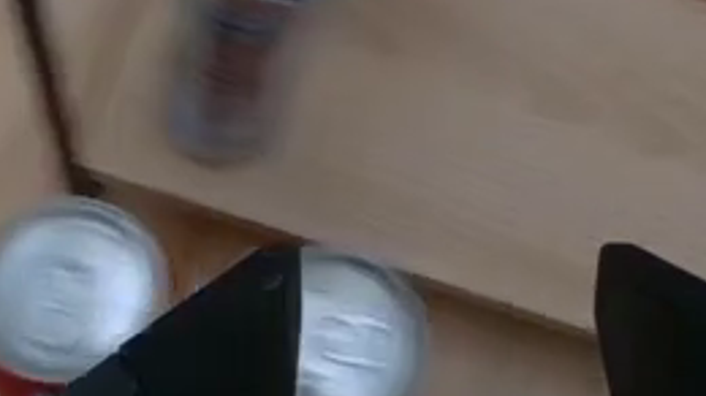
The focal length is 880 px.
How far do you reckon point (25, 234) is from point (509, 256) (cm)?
20.3 centimetres
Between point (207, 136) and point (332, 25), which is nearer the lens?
point (207, 136)
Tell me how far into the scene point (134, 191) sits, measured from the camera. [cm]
36.1 centimetres
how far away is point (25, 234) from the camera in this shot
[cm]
26.0 centimetres
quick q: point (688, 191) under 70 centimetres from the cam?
yes
